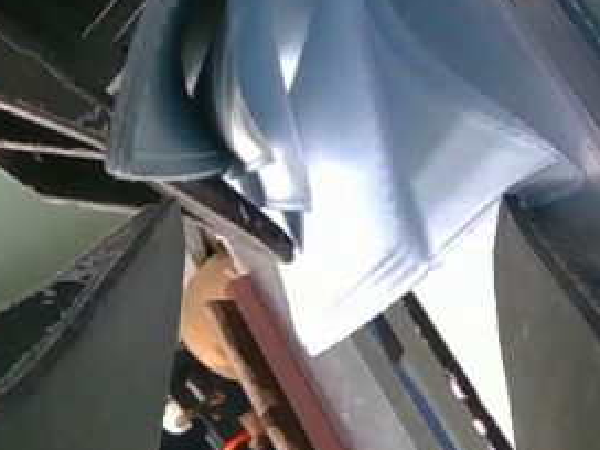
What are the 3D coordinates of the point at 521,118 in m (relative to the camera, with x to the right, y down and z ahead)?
(0.031, -0.015, 0.133)

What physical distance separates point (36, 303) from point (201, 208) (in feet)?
0.25

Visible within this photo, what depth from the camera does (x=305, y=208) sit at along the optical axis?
150 mm

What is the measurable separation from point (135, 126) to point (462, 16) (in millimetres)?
53

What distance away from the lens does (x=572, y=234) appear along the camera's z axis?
0.463ft

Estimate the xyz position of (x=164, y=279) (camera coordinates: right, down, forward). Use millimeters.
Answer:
(-18, 7, 131)

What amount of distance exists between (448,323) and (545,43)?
0.551 ft

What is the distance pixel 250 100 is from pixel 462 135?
0.105 feet

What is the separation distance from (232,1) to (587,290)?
2.72 inches

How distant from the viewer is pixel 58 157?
22.0 centimetres

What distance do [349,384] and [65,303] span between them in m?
0.45

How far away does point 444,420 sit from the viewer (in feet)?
1.16

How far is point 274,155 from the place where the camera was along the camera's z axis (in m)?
0.14

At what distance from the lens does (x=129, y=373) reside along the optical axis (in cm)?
11.3

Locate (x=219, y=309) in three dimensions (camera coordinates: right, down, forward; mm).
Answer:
(-63, 65, 769)

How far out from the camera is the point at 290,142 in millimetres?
142

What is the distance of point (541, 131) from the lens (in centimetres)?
13.2

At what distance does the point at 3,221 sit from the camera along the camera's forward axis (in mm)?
1971
